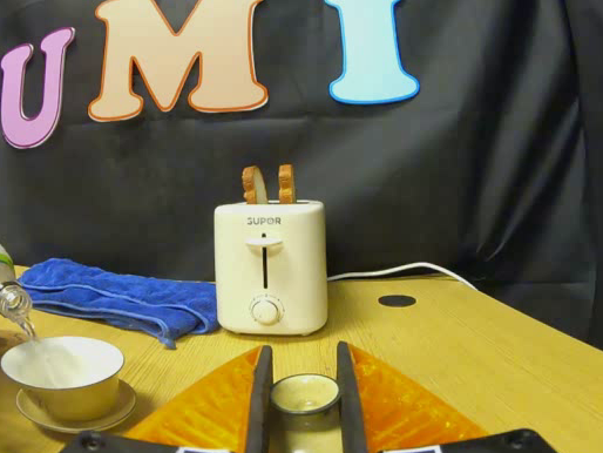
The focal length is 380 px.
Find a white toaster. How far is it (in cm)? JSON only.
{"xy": [268, 234], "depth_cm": 41.7}
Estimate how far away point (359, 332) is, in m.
0.438
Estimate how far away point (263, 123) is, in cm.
79.4
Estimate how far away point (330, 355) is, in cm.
37.4
